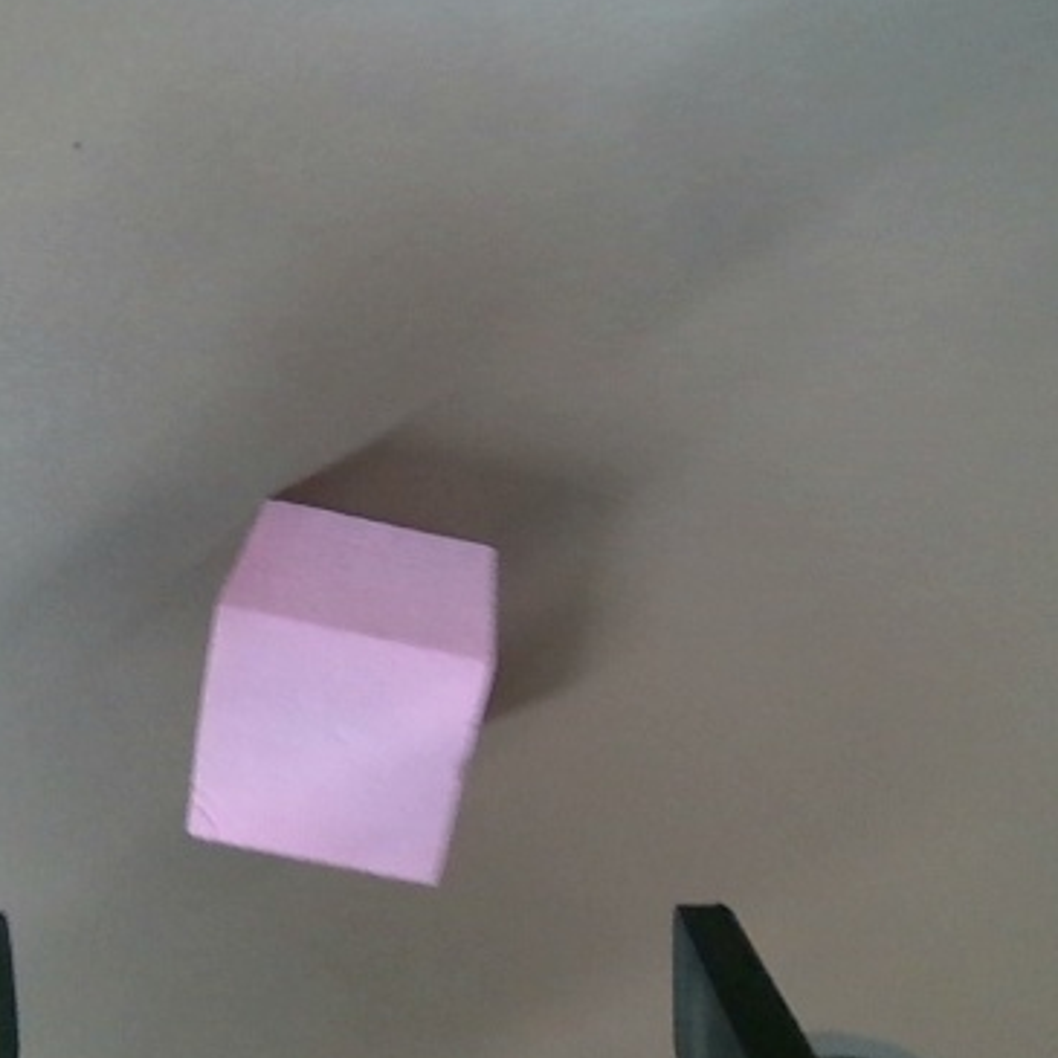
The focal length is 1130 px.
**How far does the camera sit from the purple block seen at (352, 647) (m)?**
0.227 m

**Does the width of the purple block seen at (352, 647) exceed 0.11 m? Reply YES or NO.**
NO

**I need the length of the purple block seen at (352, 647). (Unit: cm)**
8.2 cm

